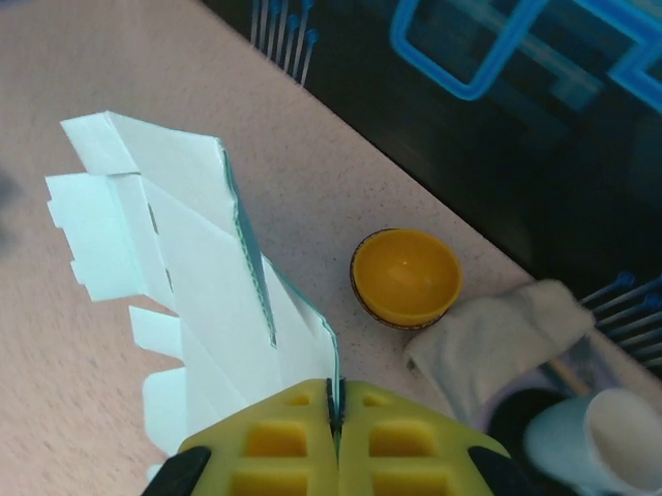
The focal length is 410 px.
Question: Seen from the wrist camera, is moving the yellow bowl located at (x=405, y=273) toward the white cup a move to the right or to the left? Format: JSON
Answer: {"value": "right"}

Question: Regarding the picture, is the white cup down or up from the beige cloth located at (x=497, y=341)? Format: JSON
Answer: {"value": "down"}

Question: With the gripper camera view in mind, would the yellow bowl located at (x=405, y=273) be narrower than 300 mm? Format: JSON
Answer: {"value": true}

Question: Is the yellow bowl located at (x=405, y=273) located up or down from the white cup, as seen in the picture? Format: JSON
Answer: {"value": "up"}

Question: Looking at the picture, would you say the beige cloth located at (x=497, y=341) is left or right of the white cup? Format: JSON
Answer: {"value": "left"}

